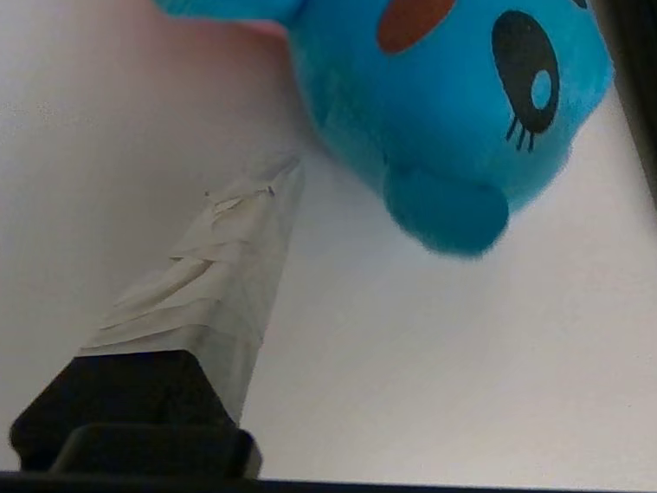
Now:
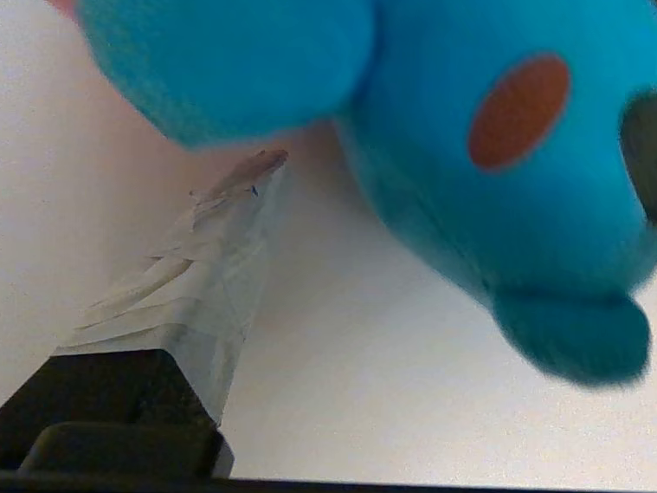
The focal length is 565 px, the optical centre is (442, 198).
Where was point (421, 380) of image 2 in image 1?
[353, 197]
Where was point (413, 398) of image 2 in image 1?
[346, 208]
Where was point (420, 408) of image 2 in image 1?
[351, 216]
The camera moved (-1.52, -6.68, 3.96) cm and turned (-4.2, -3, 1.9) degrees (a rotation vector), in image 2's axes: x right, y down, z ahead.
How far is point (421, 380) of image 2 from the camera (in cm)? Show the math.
Same point in image 1: (353, 197)
Lens distortion: small
Without the rotation = (353, 197) rotated by (4.2, 3, -1.9) degrees = (382, 158)
Parallax in y = 158 - 380 = -222 px
Pixels from centre = 158 - 198 = -40 px
Depth = (focal length · move down - pixels from centre · move ahead) / parallax = (565 · (-6.68) - (-40) · 3.96) / (-222) = (-3774.2 - (-158.4)) / (-222) = -3615.8 / (-222) = 16.3 cm
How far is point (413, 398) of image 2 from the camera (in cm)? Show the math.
Same point in image 1: (346, 208)
Lens distortion: small
Without the rotation = (346, 208) rotated by (4.2, 3, -1.9) degrees = (376, 169)
Parallax in y = 169 - 398 = -229 px
Pixels from centre = 169 - 198 = -29 px
Depth = (focal length · move down - pixels from centre · move ahead) / parallax = (565 · (-6.68) - (-29) · 3.96) / (-229) = (-3774.2 - (-114.84)) / (-229) = -3659.36 / (-229) = 16.0 cm
